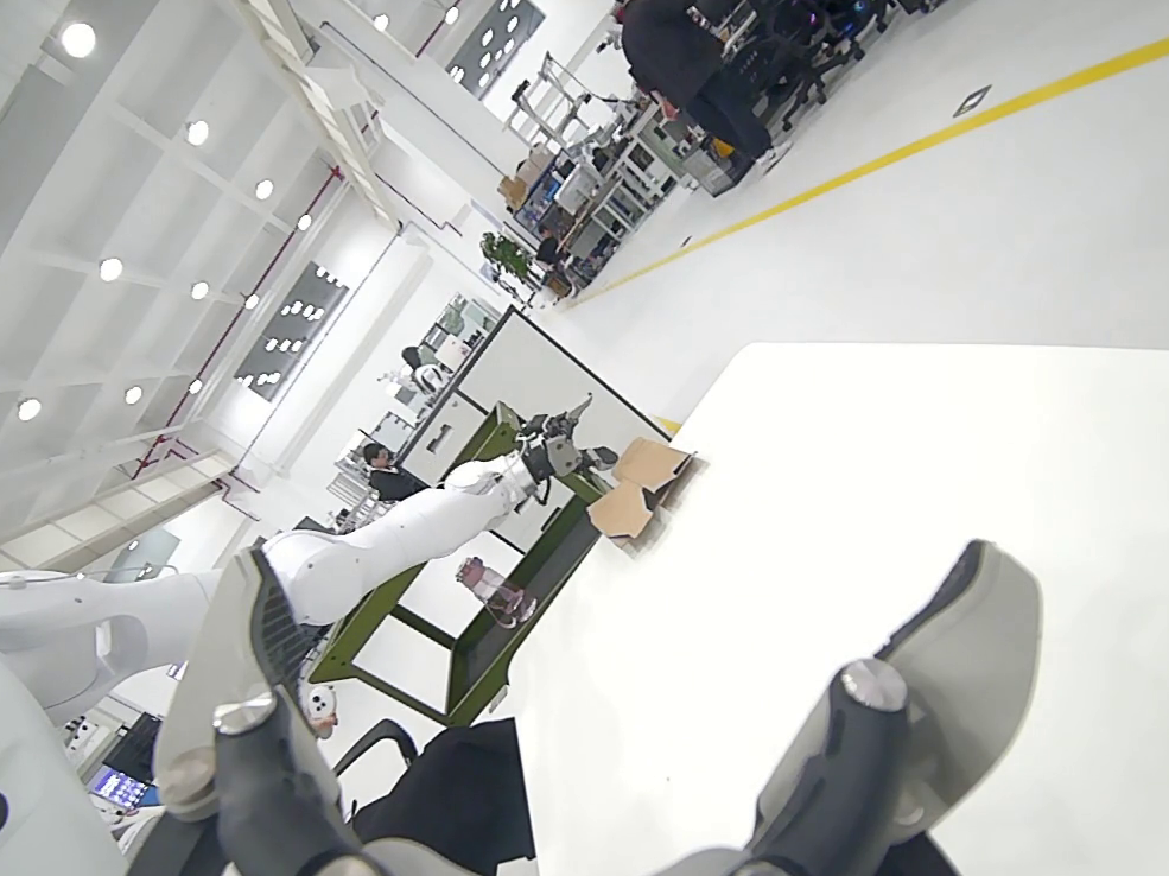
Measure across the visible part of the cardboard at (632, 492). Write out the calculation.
True size ≈ 14.6 cm
Endpoints: (604, 534), (665, 444)
Apparent size = √((665 - 604)² + (534 - 444)²) = 109 px
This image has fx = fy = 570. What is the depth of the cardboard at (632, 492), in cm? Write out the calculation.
Depth = focal length × true size / apparent size = 570 × 14.6 / 109 = 76.3 cm
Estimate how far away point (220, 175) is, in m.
5.31
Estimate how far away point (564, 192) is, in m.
5.70
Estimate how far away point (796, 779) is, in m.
0.07
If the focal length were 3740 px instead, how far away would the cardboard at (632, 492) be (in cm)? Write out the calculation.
Depth = focal length × true size / apparent size = 3740 × 14.6 / 109 = 501.0 cm
